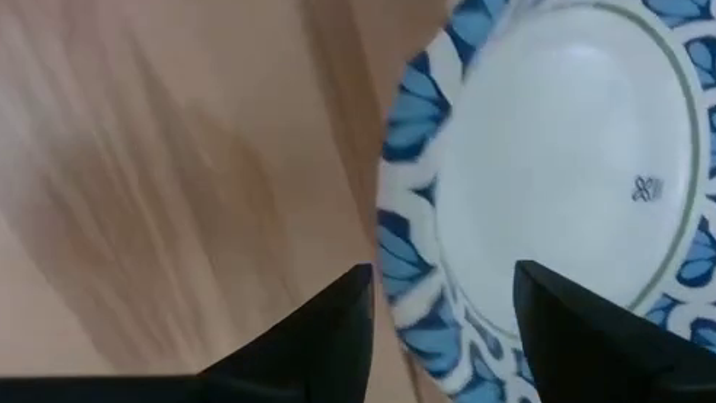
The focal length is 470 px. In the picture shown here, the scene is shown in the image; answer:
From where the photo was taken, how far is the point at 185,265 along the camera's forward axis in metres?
0.142

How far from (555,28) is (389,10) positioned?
0.056 m

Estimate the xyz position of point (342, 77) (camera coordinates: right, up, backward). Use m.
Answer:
(-0.004, 0.037, -0.143)

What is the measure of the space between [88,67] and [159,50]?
0.017 metres

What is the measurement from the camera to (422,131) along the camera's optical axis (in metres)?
0.103

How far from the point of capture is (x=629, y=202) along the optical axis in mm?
178

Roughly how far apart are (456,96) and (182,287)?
0.316 feet

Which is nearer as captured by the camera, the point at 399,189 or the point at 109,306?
the point at 399,189

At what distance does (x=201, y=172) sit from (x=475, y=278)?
96 mm

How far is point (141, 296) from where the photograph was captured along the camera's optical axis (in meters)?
0.140

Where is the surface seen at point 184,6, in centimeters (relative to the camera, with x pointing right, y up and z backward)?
(-4.5, 5.1, -12.6)

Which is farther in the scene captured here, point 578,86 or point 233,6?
point 578,86

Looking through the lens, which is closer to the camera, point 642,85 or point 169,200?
point 169,200

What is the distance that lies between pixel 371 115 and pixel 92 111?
0.076 m

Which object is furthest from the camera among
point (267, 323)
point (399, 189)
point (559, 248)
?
point (559, 248)

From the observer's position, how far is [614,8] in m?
0.152

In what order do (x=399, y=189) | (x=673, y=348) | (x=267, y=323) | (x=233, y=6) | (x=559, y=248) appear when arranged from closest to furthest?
(x=673, y=348), (x=399, y=189), (x=233, y=6), (x=267, y=323), (x=559, y=248)

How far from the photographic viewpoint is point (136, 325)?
142mm

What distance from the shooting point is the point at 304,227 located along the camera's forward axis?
0.151 meters

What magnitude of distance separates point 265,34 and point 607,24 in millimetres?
114

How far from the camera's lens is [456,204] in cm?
15.8

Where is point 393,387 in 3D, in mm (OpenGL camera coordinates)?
(14, -70, -176)

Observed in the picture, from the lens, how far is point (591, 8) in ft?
0.493
